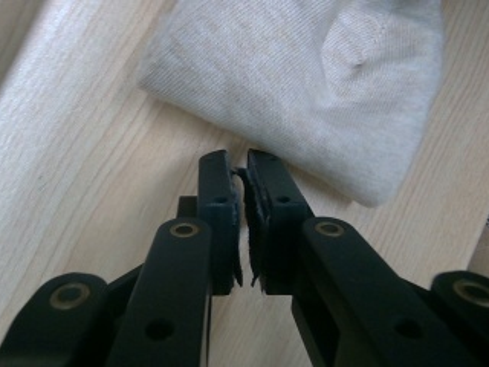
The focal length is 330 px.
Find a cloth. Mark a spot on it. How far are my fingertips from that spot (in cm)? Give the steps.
Where the fingertips would meet: pixel (228, 169), depth: about 10.8 cm
Cloth: pixel (309, 74), depth: about 9.0 cm
Forward = object depth - fingertip depth = 9.0 - 10.8 = -1.8 cm
Right of the fingertips: about 2.1 cm
Down from the fingertips: about -2.5 cm
Straight-line distance = sqrt(forward^2 + right^2 + down^2) = sqrt((-1.8)^2 + 2.1^2 + (-2.5)^2) = 3.7 cm
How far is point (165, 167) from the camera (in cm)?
10.7
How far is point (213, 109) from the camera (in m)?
0.090
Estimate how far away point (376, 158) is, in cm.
9.6
